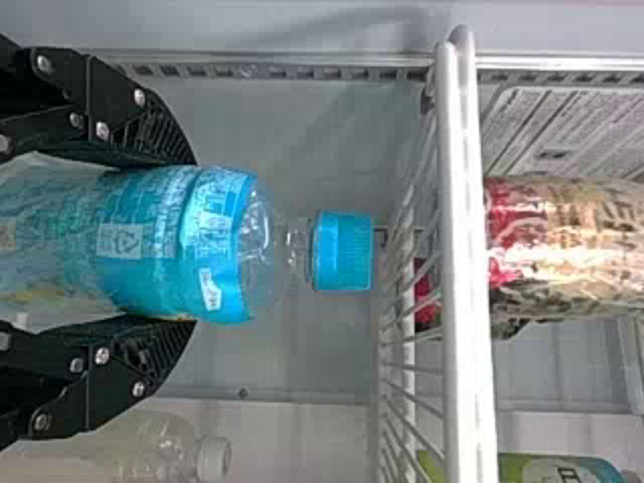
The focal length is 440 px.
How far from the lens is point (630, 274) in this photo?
170 millimetres

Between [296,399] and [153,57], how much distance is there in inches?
14.94

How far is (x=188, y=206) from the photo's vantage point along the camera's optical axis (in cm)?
15.6

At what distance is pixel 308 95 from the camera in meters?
0.24

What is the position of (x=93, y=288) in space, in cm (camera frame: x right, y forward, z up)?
(-8.5, 16.5, -1.8)

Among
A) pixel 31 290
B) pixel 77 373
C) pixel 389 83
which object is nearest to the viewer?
pixel 77 373

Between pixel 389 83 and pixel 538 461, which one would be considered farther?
pixel 538 461

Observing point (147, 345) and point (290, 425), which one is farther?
point (290, 425)

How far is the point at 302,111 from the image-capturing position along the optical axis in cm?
26.0

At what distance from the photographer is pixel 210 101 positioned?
254 mm

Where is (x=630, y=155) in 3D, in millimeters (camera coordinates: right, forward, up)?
(215, 294, 60)

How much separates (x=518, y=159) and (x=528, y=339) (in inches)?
10.31

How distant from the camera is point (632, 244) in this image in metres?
0.17

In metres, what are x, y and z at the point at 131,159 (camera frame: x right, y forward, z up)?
(-0.068, 0.157, 0.029)

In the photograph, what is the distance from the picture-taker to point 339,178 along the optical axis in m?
0.36

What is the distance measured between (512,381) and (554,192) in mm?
364

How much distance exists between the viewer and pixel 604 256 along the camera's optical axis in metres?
0.17

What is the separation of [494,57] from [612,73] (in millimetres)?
60

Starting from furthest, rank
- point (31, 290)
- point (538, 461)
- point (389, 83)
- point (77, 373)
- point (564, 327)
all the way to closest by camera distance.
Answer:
point (564, 327) > point (538, 461) > point (389, 83) > point (31, 290) > point (77, 373)

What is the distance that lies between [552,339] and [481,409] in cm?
41.7

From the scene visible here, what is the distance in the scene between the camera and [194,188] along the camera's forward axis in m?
0.16

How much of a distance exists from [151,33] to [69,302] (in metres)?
0.13

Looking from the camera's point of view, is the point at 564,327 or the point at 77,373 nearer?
the point at 77,373
